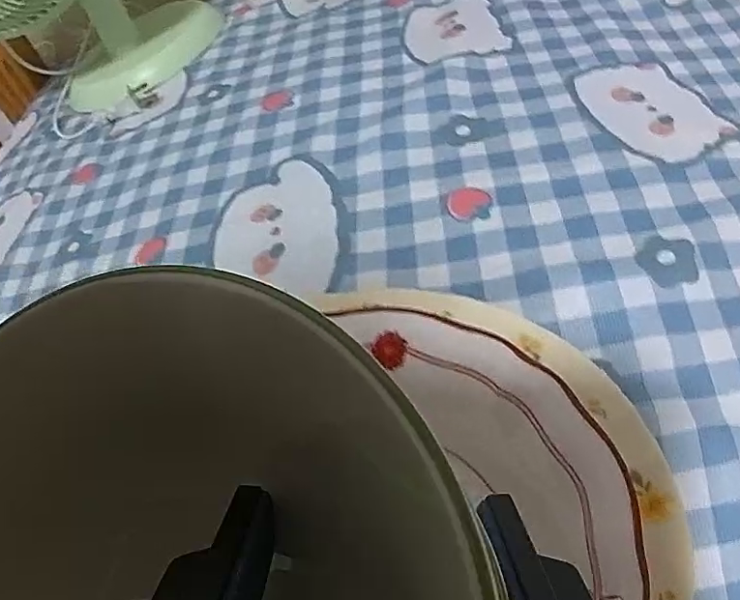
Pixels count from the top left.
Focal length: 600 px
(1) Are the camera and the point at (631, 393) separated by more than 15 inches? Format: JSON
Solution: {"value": false}
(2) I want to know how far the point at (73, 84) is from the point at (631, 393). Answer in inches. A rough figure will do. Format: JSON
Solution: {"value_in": 22}
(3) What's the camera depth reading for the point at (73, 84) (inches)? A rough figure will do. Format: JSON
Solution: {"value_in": 20}
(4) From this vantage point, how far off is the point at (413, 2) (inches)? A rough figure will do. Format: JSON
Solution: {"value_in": 18}
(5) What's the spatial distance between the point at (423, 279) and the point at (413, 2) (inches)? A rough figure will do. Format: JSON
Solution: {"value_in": 12}
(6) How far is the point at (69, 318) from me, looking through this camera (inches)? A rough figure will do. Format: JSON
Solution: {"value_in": 4}
